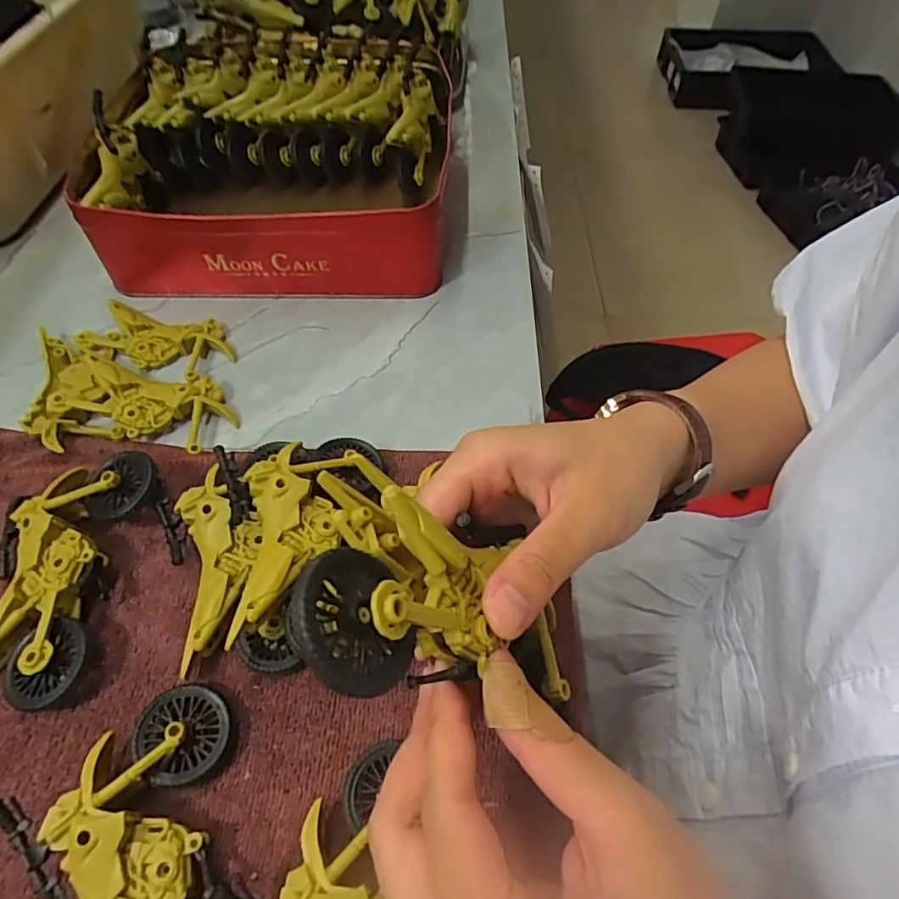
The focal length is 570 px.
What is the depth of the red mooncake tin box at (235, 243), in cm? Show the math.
Edge pixels: (67, 202), (449, 175)
Physical size ≈ 29.7 cm
Size in pixels = √((449 − 67)² + (202 − 175)²) = 383 px
Distance = focal length × physical size / size in pixels = 570 × 29.7 / 383 = 44.2 cm
